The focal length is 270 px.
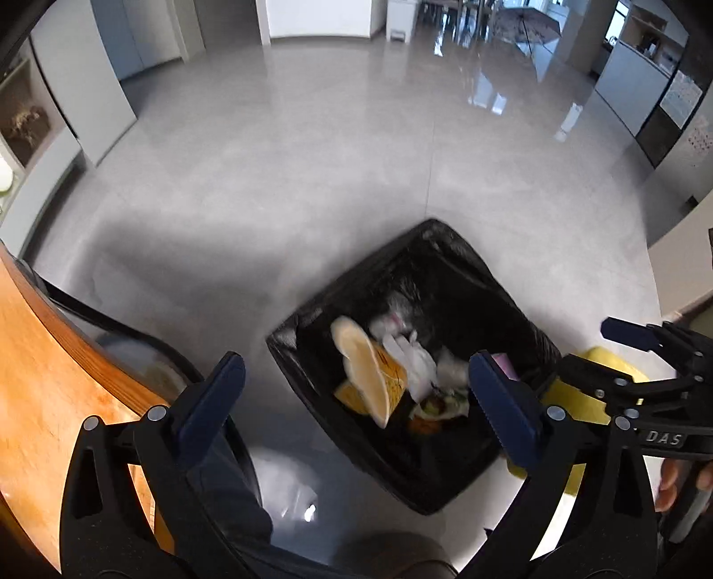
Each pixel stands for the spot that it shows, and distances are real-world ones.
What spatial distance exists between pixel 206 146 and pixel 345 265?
0.753 meters

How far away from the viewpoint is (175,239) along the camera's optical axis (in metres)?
0.682

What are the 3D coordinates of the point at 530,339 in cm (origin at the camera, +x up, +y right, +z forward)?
(-8.2, 26.5, 35.3)

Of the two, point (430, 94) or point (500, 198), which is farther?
point (430, 94)

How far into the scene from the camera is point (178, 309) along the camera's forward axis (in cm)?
60.5

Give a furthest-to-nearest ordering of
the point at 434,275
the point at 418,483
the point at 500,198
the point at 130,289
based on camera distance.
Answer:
the point at 500,198 → the point at 130,289 → the point at 434,275 → the point at 418,483

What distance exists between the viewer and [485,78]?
1186 millimetres

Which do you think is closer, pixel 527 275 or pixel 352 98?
pixel 527 275

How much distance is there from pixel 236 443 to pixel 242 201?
0.648m

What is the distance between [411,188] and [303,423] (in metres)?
0.692

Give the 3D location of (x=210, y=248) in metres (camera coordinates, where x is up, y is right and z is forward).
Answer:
(0.103, -0.402, 0.674)

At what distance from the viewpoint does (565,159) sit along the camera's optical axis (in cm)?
92.3

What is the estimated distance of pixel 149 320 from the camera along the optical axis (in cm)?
58.7

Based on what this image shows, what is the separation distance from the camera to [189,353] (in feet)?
1.852

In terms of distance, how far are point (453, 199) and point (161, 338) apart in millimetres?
908

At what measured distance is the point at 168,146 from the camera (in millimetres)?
857

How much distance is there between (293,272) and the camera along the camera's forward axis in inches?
25.81
